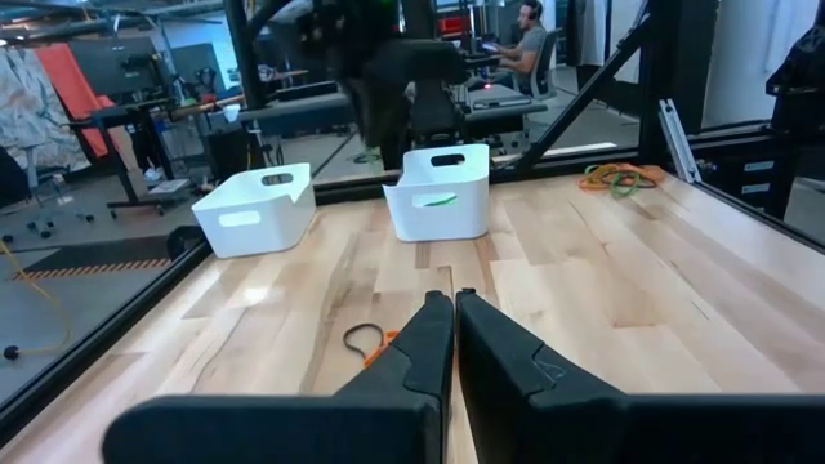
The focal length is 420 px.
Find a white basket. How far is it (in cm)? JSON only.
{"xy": [253, 214], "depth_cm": 56.9}
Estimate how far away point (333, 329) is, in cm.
40.8
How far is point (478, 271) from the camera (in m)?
0.471
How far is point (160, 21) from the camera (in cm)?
398.9
